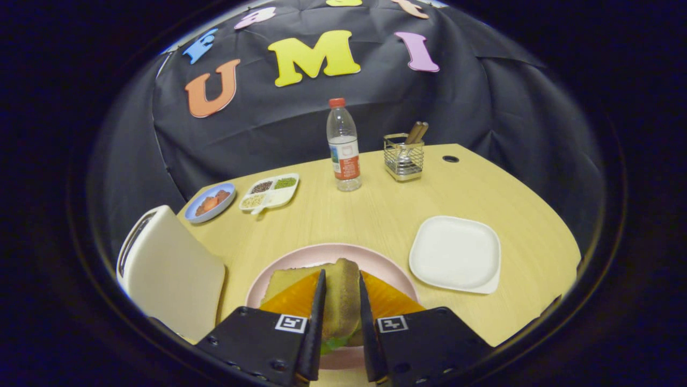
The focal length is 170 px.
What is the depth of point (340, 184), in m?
0.398
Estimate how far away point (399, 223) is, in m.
0.287
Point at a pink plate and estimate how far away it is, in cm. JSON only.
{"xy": [311, 256], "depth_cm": 23.3}
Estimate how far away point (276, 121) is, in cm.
59.8
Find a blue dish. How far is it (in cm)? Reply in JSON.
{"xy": [227, 188], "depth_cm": 48.0}
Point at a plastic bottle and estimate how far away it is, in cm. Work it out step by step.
Location: (342, 135)
Endpoints: (329, 146), (357, 142)
Size in the image = sqrt((357 - 329)**2 + (146 - 142)**2) = 28 px
True size ~ 5.8 cm
Distance = focal length * true size / size in the image = 170 * 5.8 / 28 = 35.2 cm
